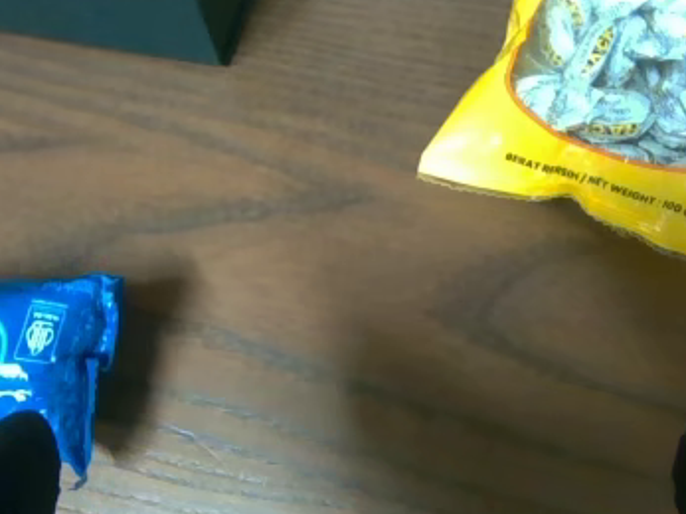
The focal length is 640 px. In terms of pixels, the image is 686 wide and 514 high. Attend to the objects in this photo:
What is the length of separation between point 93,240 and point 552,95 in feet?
0.530

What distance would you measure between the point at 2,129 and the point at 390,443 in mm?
184

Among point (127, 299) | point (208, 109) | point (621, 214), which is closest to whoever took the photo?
point (621, 214)

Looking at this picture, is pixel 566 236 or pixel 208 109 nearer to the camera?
pixel 566 236

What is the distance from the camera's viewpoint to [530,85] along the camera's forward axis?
7.90 inches

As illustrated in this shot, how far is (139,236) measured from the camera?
0.225 metres

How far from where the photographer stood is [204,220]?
0.225 meters

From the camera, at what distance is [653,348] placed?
20.0 cm

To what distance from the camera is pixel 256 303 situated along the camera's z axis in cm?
21.4

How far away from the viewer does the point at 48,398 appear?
0.563ft

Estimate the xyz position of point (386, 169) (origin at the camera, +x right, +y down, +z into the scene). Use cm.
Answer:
(1.6, -3.1, 22.7)

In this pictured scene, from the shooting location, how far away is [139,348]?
21.2 cm

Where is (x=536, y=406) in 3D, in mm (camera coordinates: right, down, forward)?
(60, 46, 197)

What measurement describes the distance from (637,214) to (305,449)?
0.124 metres

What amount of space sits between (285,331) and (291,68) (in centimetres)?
10.2

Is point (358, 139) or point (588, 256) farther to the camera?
point (358, 139)

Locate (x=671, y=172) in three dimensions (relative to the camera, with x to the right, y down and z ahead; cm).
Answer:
(9.9, -2.5, 19.0)

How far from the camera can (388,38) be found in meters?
0.246

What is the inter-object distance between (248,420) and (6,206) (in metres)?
0.118

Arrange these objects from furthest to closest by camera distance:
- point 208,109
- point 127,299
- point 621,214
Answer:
point 208,109, point 127,299, point 621,214

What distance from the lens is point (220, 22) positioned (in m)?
0.235

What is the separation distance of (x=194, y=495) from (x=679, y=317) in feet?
0.527
